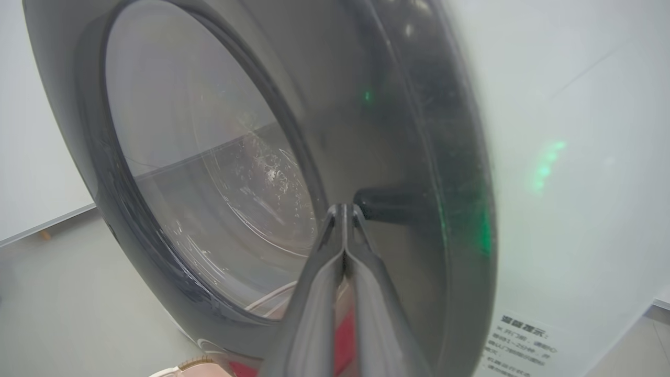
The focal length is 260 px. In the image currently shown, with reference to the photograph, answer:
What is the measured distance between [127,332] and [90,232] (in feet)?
1.479

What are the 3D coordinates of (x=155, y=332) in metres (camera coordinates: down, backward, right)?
(0.317, -0.551, -0.388)

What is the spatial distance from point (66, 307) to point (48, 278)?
140mm

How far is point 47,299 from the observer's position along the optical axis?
1.930 ft

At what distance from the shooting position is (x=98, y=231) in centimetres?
80.6

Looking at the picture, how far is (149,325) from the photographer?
0.563 m

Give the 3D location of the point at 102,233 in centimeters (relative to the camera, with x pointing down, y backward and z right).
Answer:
(14.5, -80.0, -73.5)

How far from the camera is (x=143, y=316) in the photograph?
1.907ft

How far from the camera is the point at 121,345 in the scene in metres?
0.518

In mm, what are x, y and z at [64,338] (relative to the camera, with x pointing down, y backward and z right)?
(322, -516, -575)

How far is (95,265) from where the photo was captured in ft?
2.276

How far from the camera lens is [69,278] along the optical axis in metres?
0.647

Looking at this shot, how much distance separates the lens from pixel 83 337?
524 millimetres

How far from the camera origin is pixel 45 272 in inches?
25.78
